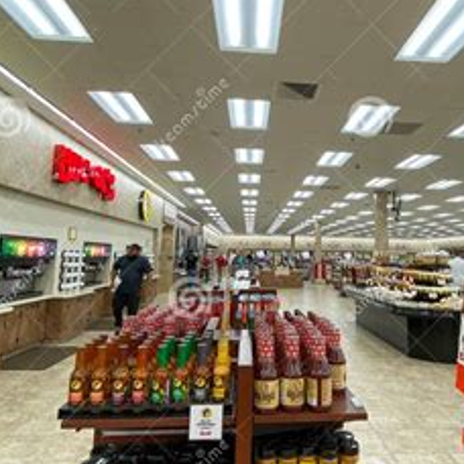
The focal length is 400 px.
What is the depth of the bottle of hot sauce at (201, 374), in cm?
163.2
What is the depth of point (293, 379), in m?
1.69
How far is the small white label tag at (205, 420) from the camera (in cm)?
155.5
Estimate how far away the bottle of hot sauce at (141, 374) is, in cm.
159.2
